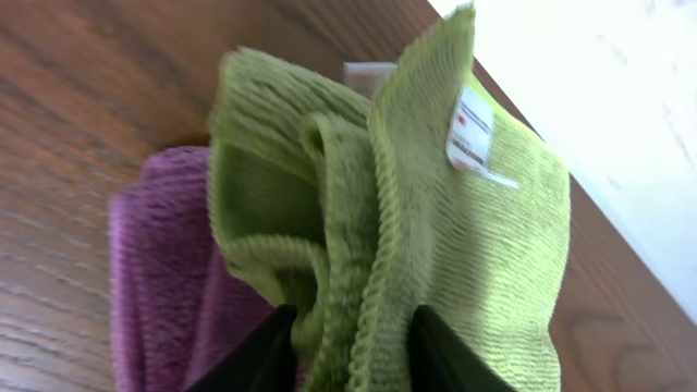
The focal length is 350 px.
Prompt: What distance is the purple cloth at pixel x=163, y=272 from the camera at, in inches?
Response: The depth is 4.6 inches.

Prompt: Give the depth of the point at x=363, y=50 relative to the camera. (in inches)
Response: The point at x=363, y=50 sits about 6.9 inches away.

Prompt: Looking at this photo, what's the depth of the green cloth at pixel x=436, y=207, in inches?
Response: 4.2 inches, roughly.

